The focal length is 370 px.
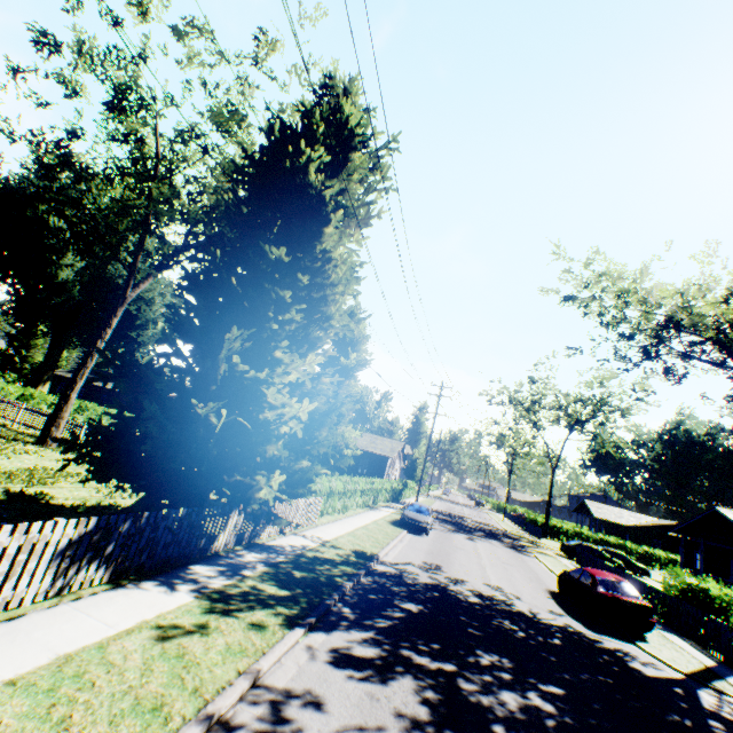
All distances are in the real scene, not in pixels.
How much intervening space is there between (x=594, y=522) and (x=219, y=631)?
264 ft

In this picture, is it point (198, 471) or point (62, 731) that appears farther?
point (198, 471)

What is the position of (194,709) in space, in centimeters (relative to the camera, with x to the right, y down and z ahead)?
(-208, 413, 441)

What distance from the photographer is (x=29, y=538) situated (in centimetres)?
543

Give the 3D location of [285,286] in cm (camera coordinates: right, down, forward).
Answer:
(-222, -219, 1009)

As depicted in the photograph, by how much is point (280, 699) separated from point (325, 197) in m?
11.1

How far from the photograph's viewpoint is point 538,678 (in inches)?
311

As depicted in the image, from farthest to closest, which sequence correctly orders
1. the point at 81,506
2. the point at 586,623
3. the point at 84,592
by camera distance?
the point at 586,623 > the point at 81,506 > the point at 84,592

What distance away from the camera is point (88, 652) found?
4.88 m

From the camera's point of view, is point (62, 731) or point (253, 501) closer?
point (62, 731)

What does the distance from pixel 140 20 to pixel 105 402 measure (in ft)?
134

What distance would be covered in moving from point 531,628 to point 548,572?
13393 millimetres

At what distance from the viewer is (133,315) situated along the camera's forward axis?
41.5m

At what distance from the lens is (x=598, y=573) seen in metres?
14.8

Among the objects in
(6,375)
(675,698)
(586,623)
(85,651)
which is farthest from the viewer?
(6,375)

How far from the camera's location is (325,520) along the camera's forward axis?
746 inches

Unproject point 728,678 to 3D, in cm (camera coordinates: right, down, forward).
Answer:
(1100, 947, 1112)

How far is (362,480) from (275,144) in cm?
2229

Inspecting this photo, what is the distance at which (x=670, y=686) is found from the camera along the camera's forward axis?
9.45 m

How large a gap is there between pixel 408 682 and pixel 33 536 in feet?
21.4

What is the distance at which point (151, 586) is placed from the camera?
7.06 meters

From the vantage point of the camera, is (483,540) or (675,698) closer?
(675,698)

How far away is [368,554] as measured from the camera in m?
13.9
